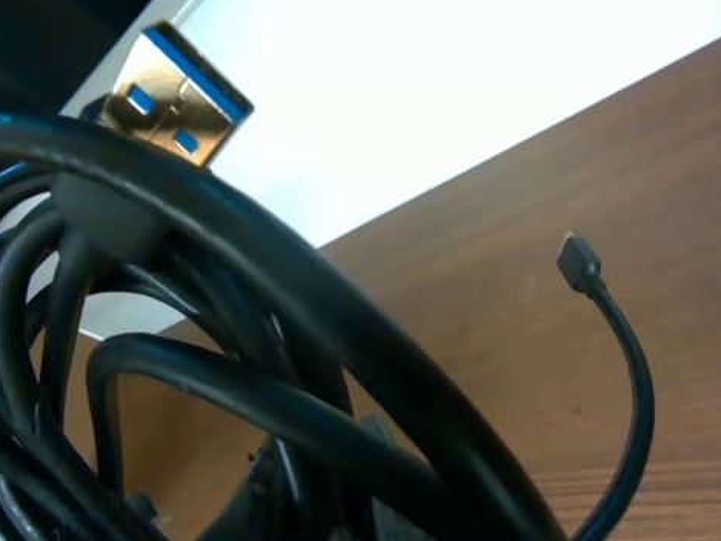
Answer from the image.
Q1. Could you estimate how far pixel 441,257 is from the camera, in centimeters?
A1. 61.8

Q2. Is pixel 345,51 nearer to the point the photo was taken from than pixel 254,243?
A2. nope

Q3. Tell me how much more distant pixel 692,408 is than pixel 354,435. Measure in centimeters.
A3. 31.4

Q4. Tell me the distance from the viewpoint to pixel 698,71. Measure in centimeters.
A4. 51.4

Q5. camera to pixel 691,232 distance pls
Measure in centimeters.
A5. 44.4

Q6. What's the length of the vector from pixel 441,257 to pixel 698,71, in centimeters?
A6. 31.9

